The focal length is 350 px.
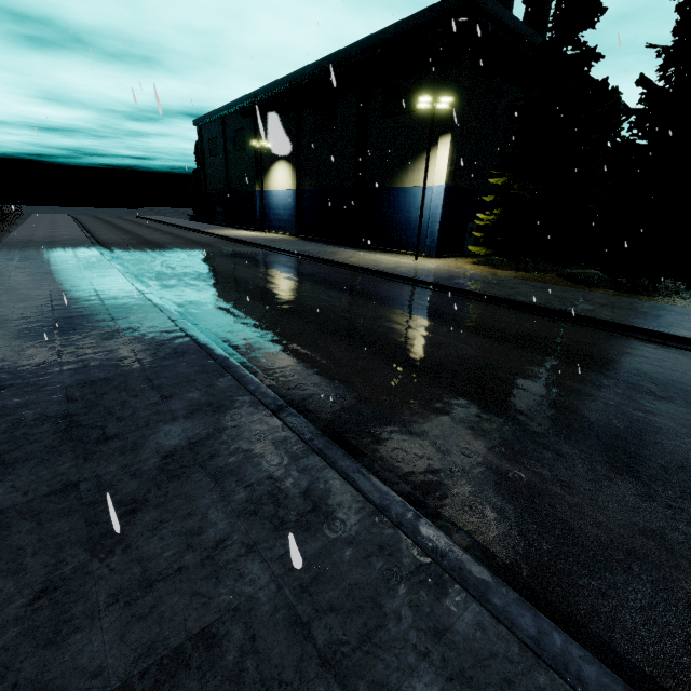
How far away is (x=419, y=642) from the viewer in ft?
8.73

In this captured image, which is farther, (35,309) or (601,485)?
(35,309)

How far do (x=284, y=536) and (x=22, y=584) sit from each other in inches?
86.9

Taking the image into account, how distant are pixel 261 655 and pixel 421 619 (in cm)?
127

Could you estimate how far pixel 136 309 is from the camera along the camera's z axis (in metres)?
10.5

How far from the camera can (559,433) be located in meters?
5.81

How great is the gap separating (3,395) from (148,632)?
5301 millimetres

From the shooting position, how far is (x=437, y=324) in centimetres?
1127

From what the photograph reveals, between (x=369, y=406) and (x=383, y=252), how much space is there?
2565 centimetres

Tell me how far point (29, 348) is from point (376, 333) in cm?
825

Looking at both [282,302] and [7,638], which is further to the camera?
[282,302]

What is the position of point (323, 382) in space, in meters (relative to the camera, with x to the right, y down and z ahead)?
(-0.46, 0.77, 7.16)

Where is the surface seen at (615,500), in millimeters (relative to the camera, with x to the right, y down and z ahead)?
(3495, 2002, 4465)

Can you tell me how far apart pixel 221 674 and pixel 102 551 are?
168cm

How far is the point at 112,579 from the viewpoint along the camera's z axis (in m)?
3.01

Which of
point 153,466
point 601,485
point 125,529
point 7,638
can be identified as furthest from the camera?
point 601,485

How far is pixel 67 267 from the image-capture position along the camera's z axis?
16.4m

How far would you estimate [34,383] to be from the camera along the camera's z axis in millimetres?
6098

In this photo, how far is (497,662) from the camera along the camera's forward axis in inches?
101

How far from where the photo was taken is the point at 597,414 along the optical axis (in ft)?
21.1

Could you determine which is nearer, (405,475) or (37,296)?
(405,475)

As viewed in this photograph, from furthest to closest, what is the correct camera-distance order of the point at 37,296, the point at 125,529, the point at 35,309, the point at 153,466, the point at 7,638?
1. the point at 37,296
2. the point at 35,309
3. the point at 153,466
4. the point at 125,529
5. the point at 7,638

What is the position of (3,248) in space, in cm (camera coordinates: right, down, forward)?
(-2077, -587, 2100)
